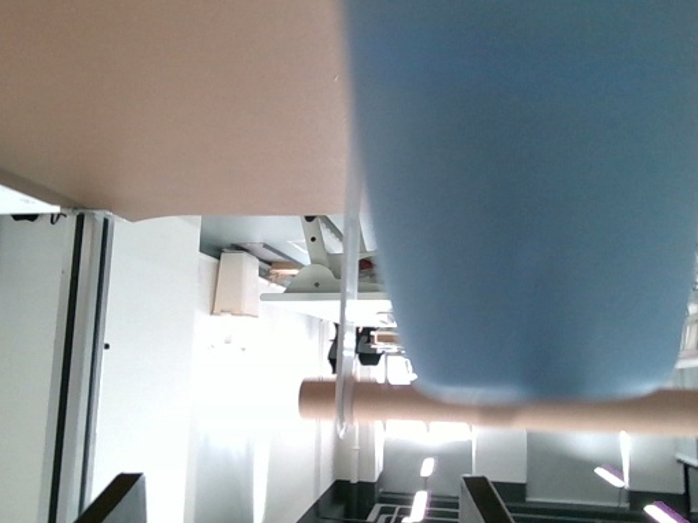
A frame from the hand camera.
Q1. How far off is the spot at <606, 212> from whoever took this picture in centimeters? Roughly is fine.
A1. 14

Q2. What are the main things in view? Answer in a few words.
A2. Blue cup-like object, wooden rod, tan board, clear panel, ceiling lights, white walls, dark gripper tips

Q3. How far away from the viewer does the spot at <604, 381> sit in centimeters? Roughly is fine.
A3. 14

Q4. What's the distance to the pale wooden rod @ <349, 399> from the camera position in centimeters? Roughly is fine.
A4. 16

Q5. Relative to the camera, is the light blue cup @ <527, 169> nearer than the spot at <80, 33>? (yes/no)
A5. yes

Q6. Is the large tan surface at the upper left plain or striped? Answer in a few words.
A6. Plain, with no stripes

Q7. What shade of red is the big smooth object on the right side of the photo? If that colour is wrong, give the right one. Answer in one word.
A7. Blue

